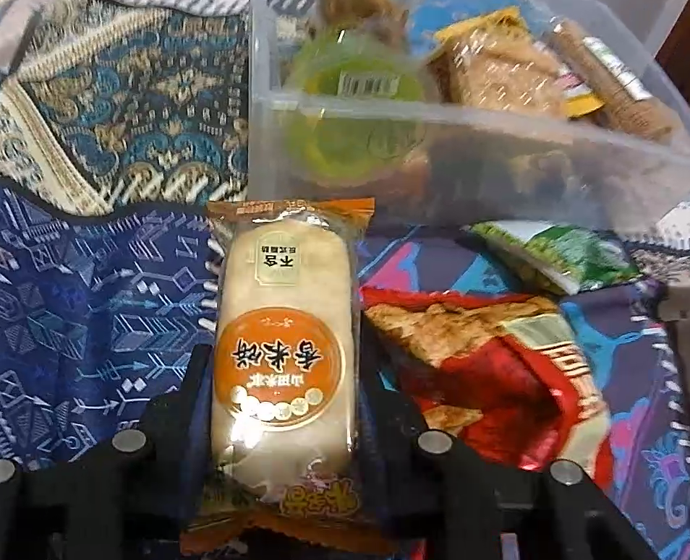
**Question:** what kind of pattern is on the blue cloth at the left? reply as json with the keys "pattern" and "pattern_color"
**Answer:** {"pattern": "geometric lines and arrow-like shapes", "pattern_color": "white or pale blue"}

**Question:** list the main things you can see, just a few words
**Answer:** snack packets, clear plastic bin, round green container, patterned cloths, black gripper

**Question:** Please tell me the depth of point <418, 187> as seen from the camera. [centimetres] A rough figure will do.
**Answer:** 17

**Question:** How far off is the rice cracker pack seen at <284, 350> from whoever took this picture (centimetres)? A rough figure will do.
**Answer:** 10

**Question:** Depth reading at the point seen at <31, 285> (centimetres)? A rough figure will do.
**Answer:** 14

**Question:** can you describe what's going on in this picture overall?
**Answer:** a black gripper is around a clear snack pack with an orange round label, above a patterned cloth. a red packet and a green one lie to the right of it. behind them is a clear plastic bin with more packaged items inside.

